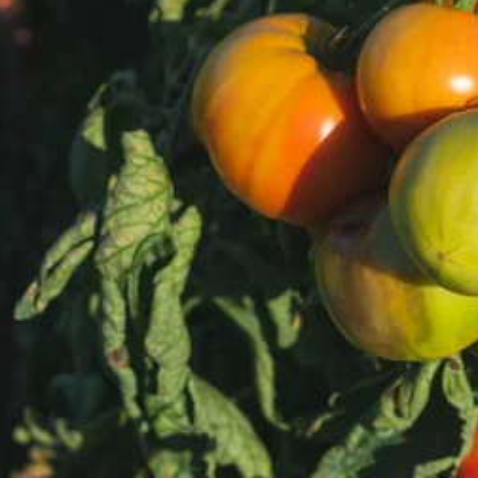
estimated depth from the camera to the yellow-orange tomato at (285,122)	0.72 m
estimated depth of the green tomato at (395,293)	0.70 m
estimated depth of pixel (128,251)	0.77 m
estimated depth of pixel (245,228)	0.88 m
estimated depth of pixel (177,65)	0.88 m
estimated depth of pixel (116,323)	0.79 m
